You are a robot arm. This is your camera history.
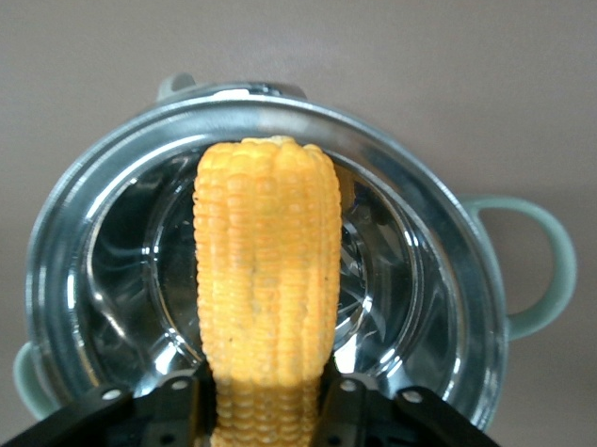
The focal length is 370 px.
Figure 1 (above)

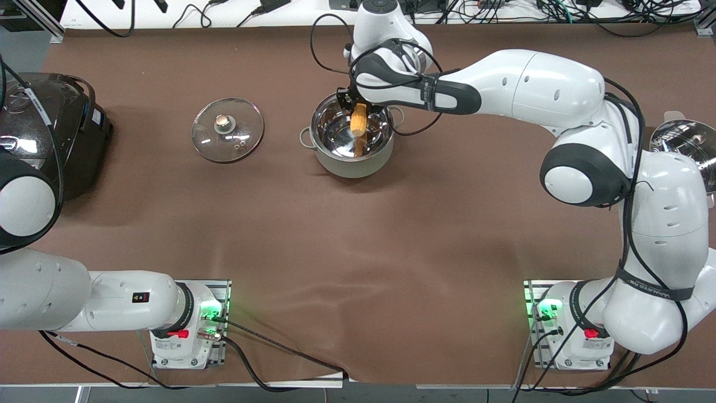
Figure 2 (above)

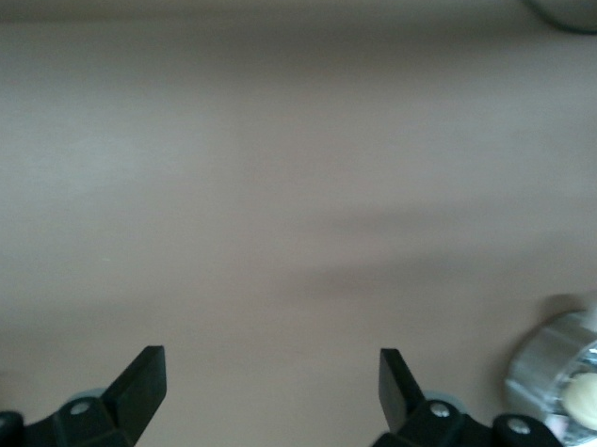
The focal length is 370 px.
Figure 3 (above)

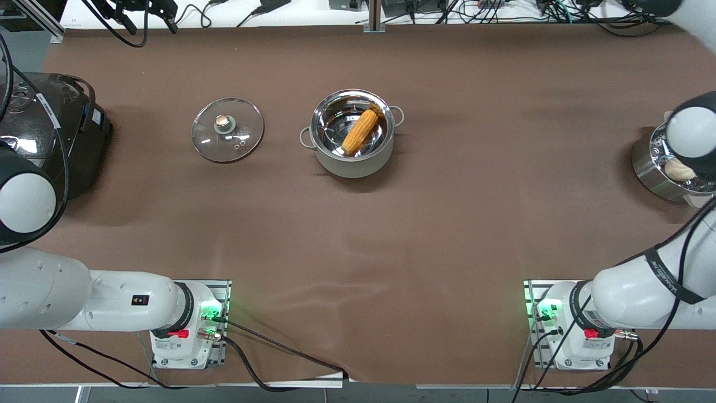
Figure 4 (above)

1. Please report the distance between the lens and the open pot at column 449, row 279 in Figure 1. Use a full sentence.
The distance from the camera to the open pot at column 449, row 279 in Figure 1 comes out to 6.6 inches.
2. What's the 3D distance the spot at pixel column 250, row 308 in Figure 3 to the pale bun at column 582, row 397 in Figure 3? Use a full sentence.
The pale bun at column 582, row 397 in Figure 3 lies at a distance from the spot at pixel column 250, row 308 in Figure 3 of about 19.5 inches.
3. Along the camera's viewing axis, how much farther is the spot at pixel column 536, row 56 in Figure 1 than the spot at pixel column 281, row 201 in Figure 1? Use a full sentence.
Behind the spot at pixel column 281, row 201 in Figure 1, at a greater camera distance, sits the spot at pixel column 536, row 56 in Figure 1, by 5.2 inches.
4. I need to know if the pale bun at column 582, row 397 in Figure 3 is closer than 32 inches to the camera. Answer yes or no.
Yes
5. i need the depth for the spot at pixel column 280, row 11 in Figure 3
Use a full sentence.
The distance from the camera to the spot at pixel column 280, row 11 in Figure 3 comes out to 17.7 inches.
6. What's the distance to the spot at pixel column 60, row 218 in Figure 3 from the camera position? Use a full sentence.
The spot at pixel column 60, row 218 in Figure 3 lies at roughly 17.7 inches from the camera.
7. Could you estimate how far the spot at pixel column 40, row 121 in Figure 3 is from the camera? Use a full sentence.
The depth of the spot at pixel column 40, row 121 in Figure 3 is 17.2 inches.
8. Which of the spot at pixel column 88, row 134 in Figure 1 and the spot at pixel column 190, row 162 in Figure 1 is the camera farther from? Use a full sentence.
Depth comparison of the spot at pixel column 88, row 134 in Figure 1 and the spot at pixel column 190, row 162 in Figure 1: the farther is the spot at pixel column 88, row 134 in Figure 1.
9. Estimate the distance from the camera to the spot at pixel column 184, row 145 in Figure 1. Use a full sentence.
Seen from the camera, the spot at pixel column 184, row 145 in Figure 1 lies at a depth of 5.8 inches.
